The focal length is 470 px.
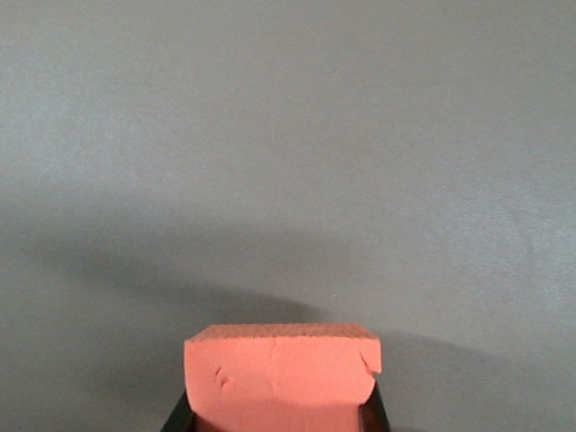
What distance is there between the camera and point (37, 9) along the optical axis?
27.1 centimetres

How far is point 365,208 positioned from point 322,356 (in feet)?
0.385

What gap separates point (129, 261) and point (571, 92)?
0.240m

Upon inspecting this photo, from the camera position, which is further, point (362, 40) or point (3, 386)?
point (3, 386)

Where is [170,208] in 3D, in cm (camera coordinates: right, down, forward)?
(-6.2, -0.4, 25.2)

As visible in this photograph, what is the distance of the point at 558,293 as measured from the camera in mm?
219

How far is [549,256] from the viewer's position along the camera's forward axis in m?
0.220

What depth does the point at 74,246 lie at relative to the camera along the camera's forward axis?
0.260 meters

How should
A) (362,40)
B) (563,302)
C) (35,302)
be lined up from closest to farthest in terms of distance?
(563,302) → (362,40) → (35,302)

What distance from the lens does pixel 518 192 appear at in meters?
0.224

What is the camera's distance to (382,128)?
0.237 m

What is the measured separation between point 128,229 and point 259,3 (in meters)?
0.138

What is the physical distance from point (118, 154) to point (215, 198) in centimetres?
5.9

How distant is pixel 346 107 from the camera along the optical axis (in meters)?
0.240

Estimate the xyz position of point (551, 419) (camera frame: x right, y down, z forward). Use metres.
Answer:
(0.127, 0.099, 0.216)

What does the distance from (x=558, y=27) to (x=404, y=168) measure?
0.335 feet

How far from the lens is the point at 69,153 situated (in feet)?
0.865

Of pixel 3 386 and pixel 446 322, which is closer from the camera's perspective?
pixel 446 322

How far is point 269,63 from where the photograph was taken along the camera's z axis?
0.248 meters

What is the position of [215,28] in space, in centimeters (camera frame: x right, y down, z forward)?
(-3.8, -9.9, 25.4)

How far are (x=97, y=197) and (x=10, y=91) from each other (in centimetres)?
8.0

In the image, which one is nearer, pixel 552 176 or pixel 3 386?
pixel 552 176

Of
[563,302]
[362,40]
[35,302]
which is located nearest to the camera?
[563,302]
